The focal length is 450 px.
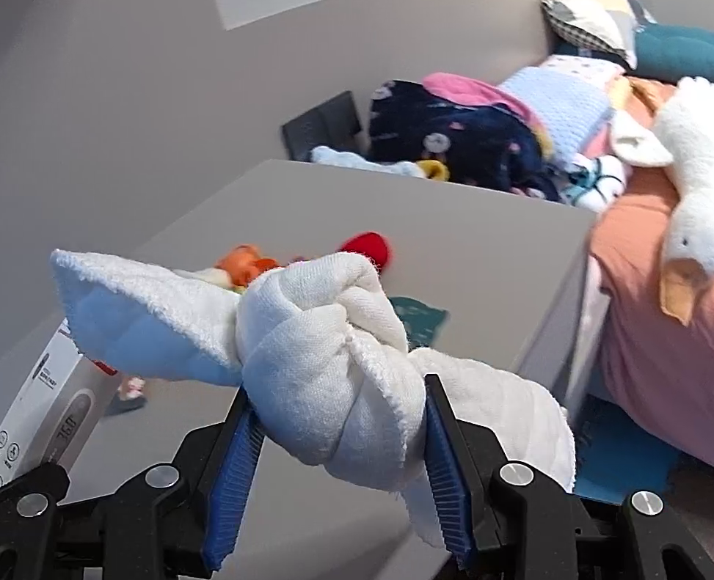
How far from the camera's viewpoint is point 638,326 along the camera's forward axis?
707mm

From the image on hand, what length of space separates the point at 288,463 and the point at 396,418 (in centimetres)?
19.4

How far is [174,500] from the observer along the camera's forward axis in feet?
0.23

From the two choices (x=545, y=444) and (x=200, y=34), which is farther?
(x=200, y=34)

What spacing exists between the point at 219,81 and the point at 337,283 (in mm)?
578

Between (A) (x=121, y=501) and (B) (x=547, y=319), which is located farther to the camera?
(B) (x=547, y=319)

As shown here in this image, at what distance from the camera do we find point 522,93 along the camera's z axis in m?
0.95

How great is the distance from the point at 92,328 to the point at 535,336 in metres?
0.28

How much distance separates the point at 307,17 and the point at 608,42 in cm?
136.1

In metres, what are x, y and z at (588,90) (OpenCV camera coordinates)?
(0.604, -0.509, 0.970)

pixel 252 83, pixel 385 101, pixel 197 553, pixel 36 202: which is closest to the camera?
pixel 197 553

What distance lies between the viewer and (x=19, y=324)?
446mm

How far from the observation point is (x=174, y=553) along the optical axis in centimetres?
6.0

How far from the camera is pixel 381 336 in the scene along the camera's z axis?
12.1 cm

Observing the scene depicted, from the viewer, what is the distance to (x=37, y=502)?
60mm

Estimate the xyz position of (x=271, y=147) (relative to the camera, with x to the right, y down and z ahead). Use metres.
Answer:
(-0.135, -0.227, 0.685)

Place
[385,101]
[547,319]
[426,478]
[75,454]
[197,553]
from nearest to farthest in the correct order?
1. [197,553]
2. [426,478]
3. [75,454]
4. [547,319]
5. [385,101]

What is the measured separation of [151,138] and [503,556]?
1.973 feet

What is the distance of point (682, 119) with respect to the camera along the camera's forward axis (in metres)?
0.80

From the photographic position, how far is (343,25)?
709 mm

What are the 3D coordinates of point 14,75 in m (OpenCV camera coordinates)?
(-0.387, -0.241, 0.356)

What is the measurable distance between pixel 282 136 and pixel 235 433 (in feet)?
2.20

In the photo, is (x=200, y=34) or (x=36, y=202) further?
(x=200, y=34)
